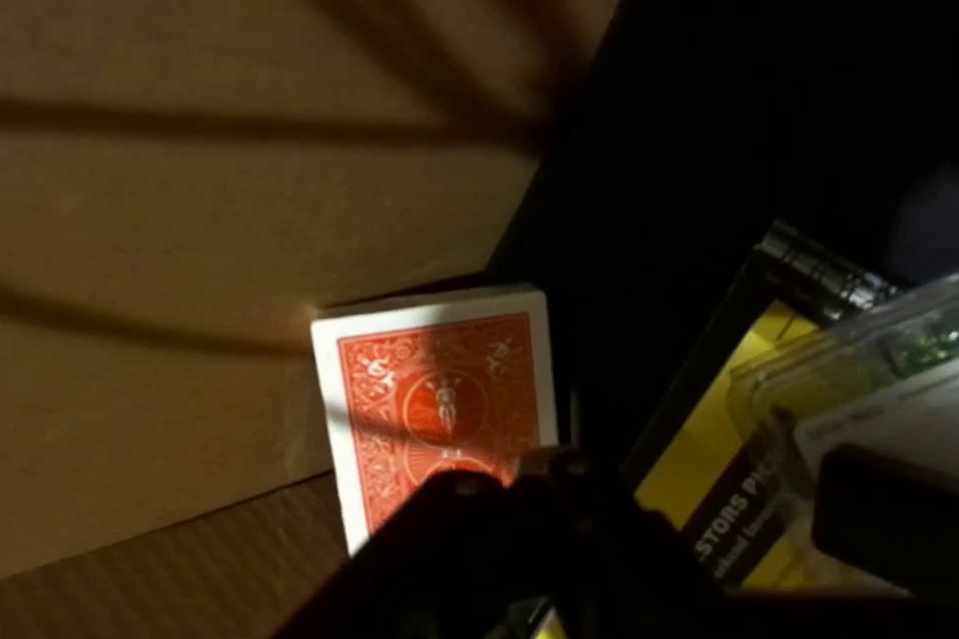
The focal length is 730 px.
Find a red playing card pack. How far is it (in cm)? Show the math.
Position in the image: (435, 366)
Edge pixels: (329, 432), (552, 395)
Span in pixels = sqrt((552 - 329)^2 + (432 - 395)^2) = 226 px
True span: about 6.6 cm
Distance from the camera = focal length * true span / span in pixels = 730 * 6.6 / 226 = 21.3 cm
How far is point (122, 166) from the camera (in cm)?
14.1
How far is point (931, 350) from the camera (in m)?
0.14
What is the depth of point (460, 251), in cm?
24.2
